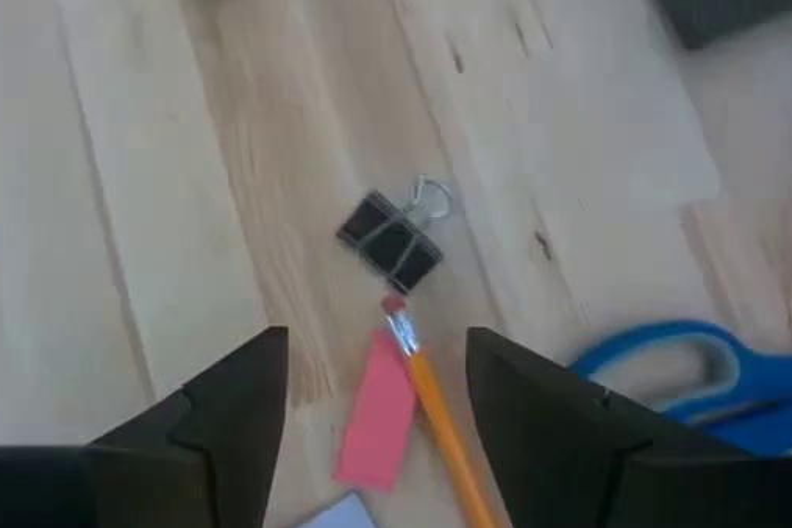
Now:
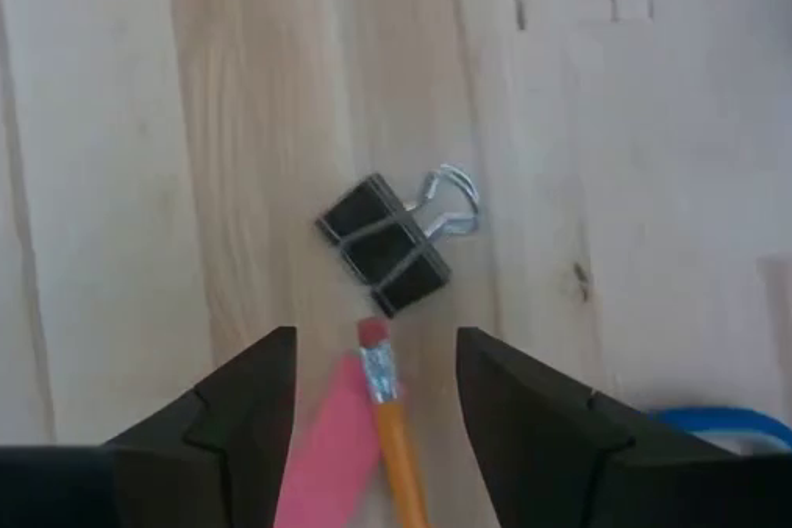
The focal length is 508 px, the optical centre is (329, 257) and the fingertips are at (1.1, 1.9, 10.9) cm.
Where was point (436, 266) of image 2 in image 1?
[430, 251]
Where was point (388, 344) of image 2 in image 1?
[407, 315]
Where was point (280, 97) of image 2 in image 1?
[295, 149]
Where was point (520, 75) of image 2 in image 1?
[467, 104]
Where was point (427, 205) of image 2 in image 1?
[416, 206]
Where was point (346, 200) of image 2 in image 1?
[356, 214]
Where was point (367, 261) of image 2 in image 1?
[380, 256]
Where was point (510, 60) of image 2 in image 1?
[457, 94]
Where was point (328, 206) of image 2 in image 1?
[344, 221]
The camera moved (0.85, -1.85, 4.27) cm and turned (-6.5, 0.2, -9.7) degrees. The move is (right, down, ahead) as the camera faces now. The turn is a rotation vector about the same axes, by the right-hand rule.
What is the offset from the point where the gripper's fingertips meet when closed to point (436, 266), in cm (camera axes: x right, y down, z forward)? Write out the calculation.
Same point in image 1: (430, 251)
Lens distortion: small
With the camera's turn undone = (430, 251) rotated by (6.5, -0.2, 9.7) degrees = (433, 210)
Parallax in y = 210 - 266 = -56 px
Pixels from centre = 210 - 257 = -47 px
Depth = (focal length * move down - pixels from centre * move ahead) / parallax = (508 * (-1.85) - (-47) * 4.27) / (-56) = (-939.8 - (-200.69)) / (-56) = -739.11 / (-56) = 13.2 cm
Right of the camera = (x - centre x) * depth / focal length = (436 - 329) * 13.2 / 508 = 2.8 cm
Down from the camera = (y - centre y) * depth / focal length = (266 - 257) * 13.2 / 508 = 0.2 cm
From the fingertips = (right, down, depth) - fingertips = (2.8, 0.2, 13.2) - (1.1, 1.9, 10.9) = (1.7, -1.7, 2.3) cm
Between the fingers? no
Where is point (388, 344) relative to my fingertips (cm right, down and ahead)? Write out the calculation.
Same point in image 1: (407, 315)
Lens distortion: small
With the camera's turn undone = (407, 315) rotated by (6.5, -0.2, 9.7) degrees = (399, 269)
Parallax in y = 269 - 344 = -75 px
Pixels from centre = 269 - 257 = 12 px
Depth = (focal length * move down - pixels from centre * move ahead) / parallax = (508 * (-1.85) - 12 * 4.27) / (-75) = (-939.8 - 51.24) / (-75) = -991.04 / (-75) = 13.2 cm
Right of the camera = (x - centre x) * depth / focal length = (388 - 329) * 13.2 / 508 = 1.5 cm
Down from the camera = (y - centre y) * depth / focal length = (344 - 257) * 13.2 / 508 = 2.3 cm
From the fingertips = (right, down, depth) - fingertips = (1.5, 2.3, 13.2) - (1.1, 1.9, 10.9) = (0.4, 0.4, 2.3) cm
Between the fingers? no
